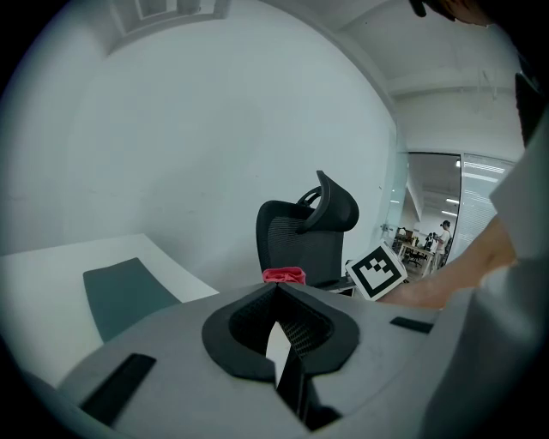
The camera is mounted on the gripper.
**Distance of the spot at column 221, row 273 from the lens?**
Depth: 577 millimeters.

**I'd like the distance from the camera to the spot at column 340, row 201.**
Looks like 425 millimeters.

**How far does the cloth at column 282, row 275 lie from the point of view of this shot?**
The cloth at column 282, row 275 sits about 214 millimeters away.

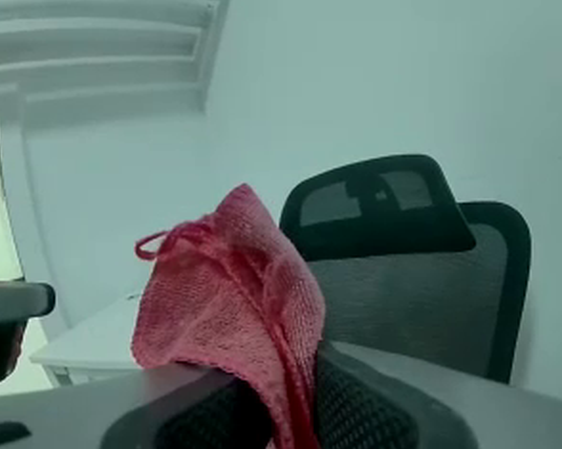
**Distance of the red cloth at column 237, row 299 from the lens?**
Depth: 106 millimeters.

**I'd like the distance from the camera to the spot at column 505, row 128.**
Looks like 500 millimeters.

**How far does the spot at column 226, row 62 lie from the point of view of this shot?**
The spot at column 226, row 62 sits about 1238 millimeters away.

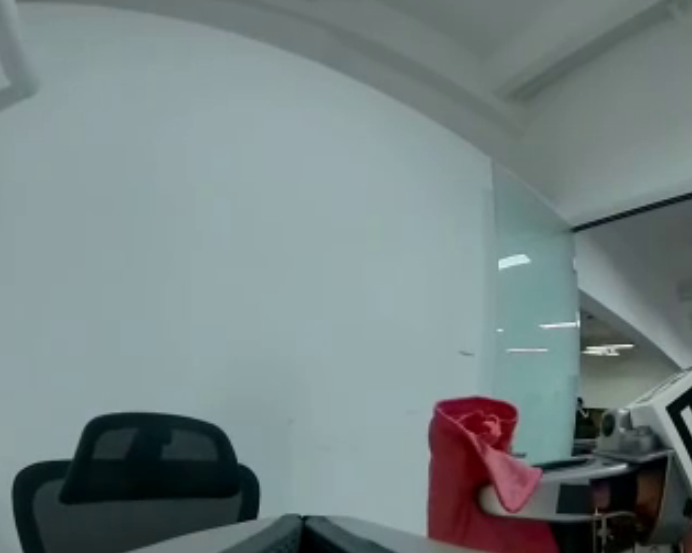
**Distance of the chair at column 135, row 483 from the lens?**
Depth: 455 millimeters.

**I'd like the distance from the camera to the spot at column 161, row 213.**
Looks like 924 millimeters.

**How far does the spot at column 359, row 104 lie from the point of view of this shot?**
The spot at column 359, row 104 sits about 1453 millimeters away.

